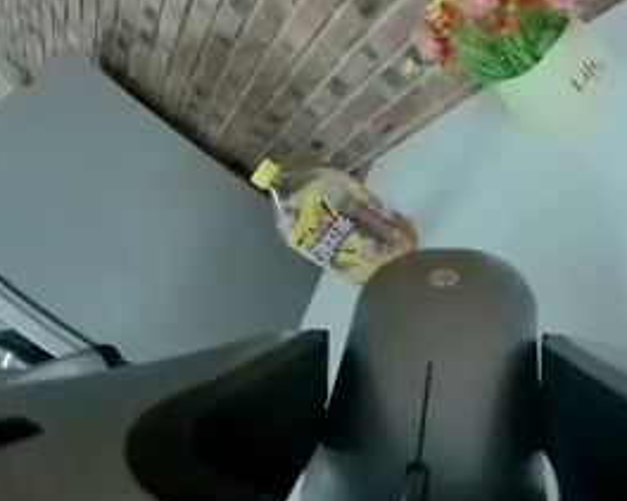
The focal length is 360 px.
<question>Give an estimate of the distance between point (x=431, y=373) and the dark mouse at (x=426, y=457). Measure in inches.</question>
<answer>0.7</answer>
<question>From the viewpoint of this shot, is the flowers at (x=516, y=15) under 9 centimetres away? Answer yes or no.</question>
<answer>no</answer>
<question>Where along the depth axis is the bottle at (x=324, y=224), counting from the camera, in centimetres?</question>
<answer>40.0</answer>
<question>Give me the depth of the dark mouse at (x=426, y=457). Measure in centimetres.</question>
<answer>7.1</answer>
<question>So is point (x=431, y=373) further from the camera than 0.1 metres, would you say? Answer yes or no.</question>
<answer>no</answer>
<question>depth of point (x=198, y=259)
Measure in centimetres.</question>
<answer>88.8</answer>
